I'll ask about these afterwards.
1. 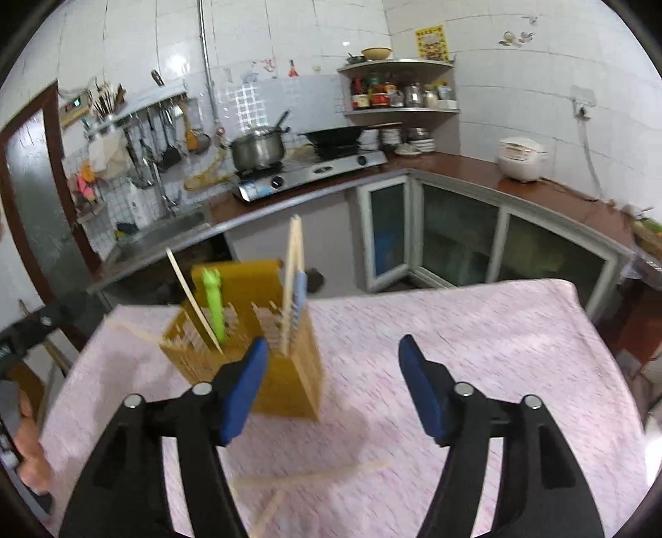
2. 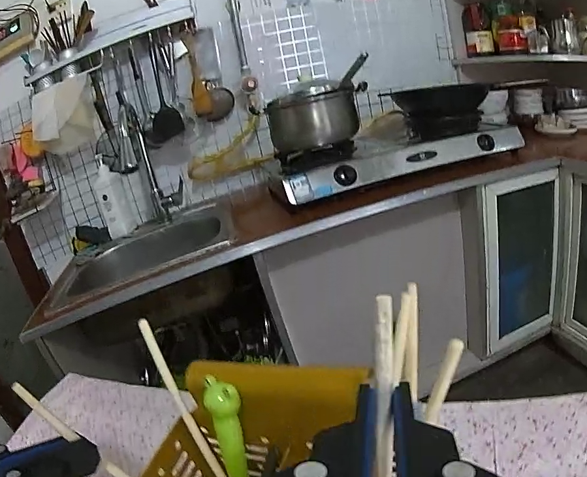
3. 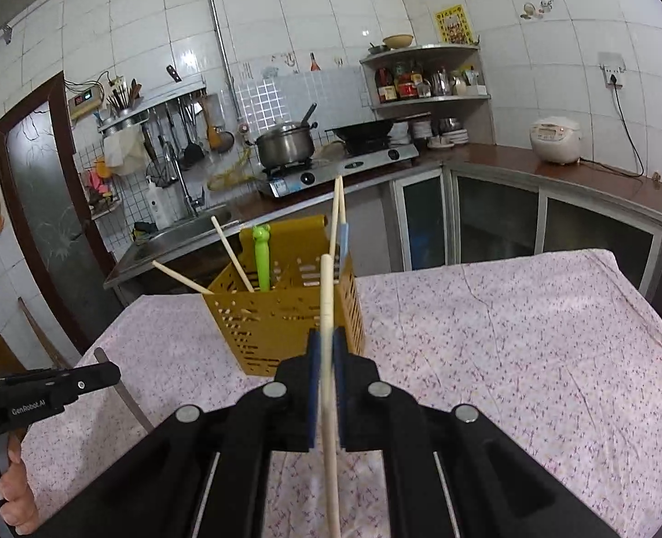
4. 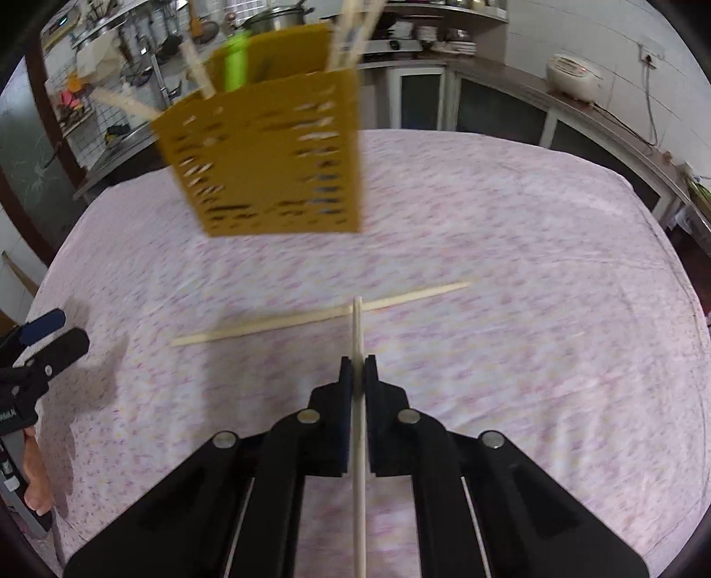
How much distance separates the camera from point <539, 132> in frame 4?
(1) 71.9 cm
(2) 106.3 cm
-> (1)
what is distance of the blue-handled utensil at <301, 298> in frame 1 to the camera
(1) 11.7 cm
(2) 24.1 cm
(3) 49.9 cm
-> (2)
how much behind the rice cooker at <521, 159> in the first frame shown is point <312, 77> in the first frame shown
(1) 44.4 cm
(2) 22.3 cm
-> (1)
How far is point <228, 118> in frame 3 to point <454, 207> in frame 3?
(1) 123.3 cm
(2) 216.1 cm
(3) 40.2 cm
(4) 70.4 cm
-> (1)
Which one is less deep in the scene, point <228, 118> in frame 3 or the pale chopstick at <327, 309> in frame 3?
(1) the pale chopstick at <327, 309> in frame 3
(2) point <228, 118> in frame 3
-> (1)
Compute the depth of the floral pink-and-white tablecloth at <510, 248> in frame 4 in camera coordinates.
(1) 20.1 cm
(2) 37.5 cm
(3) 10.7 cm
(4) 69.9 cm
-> (1)
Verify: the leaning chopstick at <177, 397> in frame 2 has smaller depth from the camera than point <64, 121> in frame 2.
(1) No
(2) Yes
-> (2)
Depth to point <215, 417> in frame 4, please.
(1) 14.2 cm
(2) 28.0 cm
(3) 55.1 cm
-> (1)
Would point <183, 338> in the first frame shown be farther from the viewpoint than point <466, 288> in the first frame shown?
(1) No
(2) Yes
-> (1)
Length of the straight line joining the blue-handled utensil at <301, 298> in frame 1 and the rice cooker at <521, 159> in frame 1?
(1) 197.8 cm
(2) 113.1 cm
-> (2)
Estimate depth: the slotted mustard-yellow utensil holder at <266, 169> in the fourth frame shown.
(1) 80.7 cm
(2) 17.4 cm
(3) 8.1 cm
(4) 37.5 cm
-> (2)
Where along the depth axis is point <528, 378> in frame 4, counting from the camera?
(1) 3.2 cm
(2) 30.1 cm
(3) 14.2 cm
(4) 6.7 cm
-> (3)
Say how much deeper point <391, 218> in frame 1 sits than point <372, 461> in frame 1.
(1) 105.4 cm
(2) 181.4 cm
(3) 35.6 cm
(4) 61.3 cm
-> (1)
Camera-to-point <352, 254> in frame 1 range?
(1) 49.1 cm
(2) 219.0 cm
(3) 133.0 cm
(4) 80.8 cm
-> (3)
